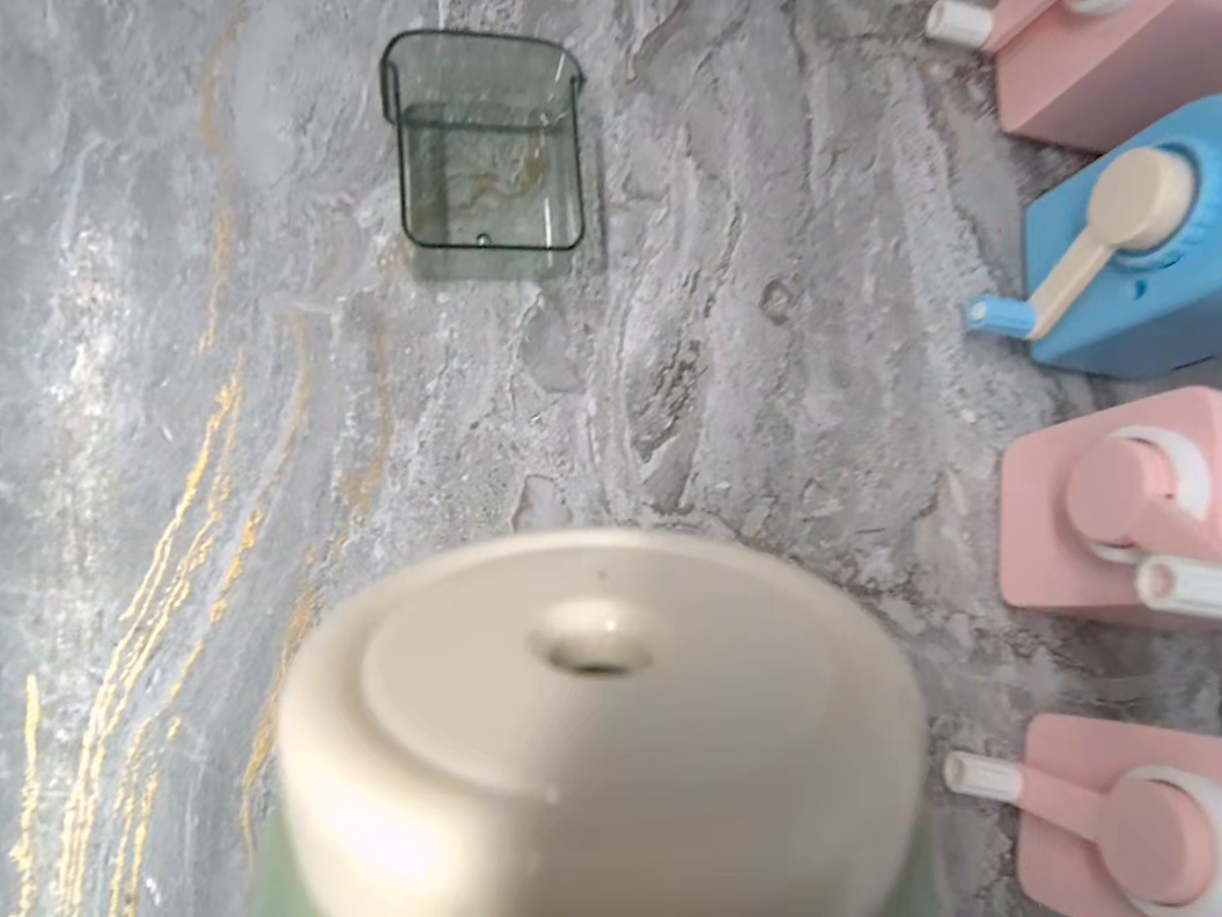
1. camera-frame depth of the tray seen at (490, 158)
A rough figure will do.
9 in.
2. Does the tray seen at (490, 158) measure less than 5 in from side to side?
Yep.
